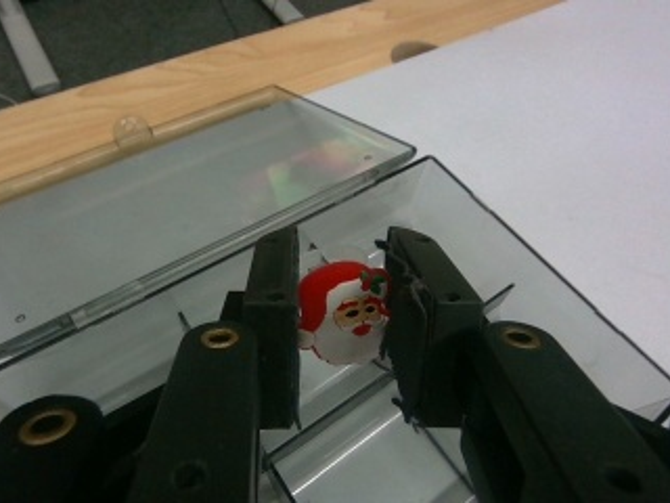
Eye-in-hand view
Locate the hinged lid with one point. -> (x=160, y=223)
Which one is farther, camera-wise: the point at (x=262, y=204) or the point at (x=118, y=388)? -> The point at (x=262, y=204).
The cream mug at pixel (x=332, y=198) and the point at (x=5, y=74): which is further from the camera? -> Not in frame.
